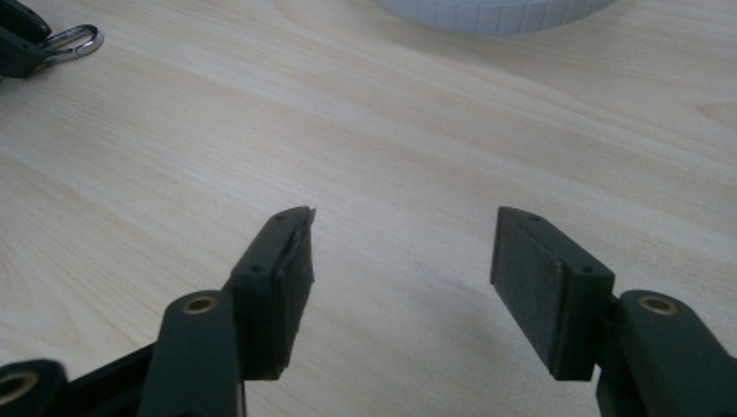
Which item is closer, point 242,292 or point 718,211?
point 242,292

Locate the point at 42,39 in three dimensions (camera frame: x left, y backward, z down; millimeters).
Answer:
(189, -219, -99)

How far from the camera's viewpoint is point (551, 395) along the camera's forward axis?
0.377ft

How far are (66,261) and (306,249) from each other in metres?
0.136

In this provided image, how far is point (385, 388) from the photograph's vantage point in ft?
0.404

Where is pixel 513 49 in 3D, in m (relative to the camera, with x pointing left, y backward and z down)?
(-0.067, -0.173, -0.073)

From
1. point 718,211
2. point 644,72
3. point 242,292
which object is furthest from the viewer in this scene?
point 644,72

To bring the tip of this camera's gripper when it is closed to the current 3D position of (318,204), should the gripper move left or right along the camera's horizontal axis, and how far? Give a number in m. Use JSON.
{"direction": "left", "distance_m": 0.029}

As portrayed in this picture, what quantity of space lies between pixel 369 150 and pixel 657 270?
113mm

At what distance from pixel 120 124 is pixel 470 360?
0.196 m

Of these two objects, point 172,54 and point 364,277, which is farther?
point 172,54

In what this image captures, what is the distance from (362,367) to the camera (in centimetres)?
12.7

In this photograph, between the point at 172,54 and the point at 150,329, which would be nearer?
the point at 150,329

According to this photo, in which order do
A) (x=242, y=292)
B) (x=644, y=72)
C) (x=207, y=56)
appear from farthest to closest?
(x=207, y=56)
(x=644, y=72)
(x=242, y=292)

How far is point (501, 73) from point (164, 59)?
177 millimetres

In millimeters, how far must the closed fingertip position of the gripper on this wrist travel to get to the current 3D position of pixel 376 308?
37

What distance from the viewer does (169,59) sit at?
20.6cm

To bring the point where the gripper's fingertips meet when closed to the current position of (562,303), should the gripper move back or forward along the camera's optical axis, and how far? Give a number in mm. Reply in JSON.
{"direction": "back", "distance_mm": 40}

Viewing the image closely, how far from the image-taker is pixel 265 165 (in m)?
0.167

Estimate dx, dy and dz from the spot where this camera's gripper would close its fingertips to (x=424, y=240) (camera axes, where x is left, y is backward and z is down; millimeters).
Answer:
(-13, -29, 6)

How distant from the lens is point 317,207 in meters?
0.154

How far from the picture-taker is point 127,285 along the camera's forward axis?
6.00 inches

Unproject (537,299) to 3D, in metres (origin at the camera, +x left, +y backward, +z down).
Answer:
(-0.036, -0.080, 0.020)

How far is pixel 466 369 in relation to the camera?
0.122m

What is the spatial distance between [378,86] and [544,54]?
7.6 cm

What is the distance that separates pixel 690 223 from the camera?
130 millimetres

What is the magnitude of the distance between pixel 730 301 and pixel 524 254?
0.285 ft
